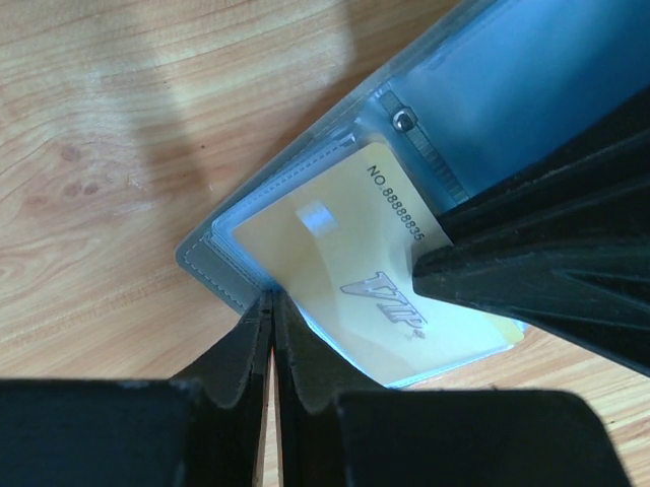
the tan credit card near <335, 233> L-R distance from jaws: Right by 0.7 inches
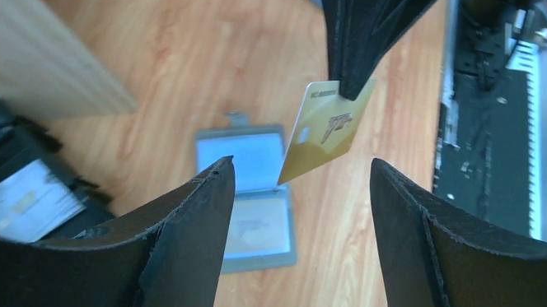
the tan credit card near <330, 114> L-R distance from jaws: Right by 0.6 inches
